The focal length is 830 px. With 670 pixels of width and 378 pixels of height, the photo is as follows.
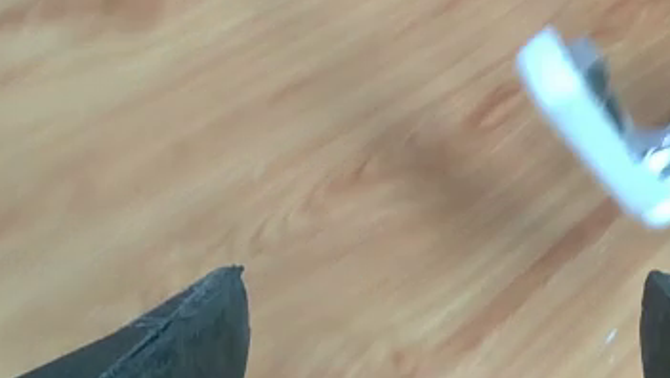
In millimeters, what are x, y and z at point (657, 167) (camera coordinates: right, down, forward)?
(126, -9, 308)

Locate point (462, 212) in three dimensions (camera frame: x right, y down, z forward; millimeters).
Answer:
(75, 14, 477)

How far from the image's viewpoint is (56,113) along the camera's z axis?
0.470m

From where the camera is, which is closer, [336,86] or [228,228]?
[228,228]

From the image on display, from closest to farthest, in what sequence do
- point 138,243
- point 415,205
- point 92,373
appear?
point 92,373
point 138,243
point 415,205

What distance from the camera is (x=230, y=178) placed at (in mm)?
467

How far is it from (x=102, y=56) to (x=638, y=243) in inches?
13.15

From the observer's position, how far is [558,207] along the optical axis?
489 millimetres

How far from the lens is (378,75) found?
515 millimetres

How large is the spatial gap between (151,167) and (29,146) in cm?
6.2

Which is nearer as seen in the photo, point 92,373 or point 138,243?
point 92,373

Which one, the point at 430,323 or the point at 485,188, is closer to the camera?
the point at 430,323

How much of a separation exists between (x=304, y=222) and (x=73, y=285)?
0.120 m

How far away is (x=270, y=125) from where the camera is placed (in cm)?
48.7

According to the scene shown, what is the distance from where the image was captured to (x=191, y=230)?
0.448 meters

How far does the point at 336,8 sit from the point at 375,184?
5.06 inches

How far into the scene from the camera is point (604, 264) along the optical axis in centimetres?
47.5

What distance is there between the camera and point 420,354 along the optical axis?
434 millimetres

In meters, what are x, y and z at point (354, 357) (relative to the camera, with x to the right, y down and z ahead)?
(0.011, 0.087, 0.427)

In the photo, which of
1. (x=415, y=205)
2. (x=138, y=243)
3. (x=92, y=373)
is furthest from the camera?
(x=415, y=205)

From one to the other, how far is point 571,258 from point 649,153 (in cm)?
17.5

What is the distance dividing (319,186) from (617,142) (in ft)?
0.693

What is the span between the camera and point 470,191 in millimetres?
485
